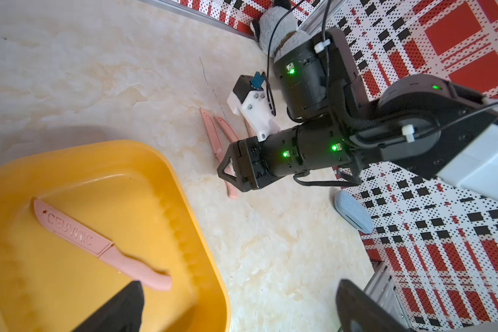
[request] How big is the gap between the gripper tips and the salmon-pink fruit knife at (97,242), in cm?
[reply] 21.0
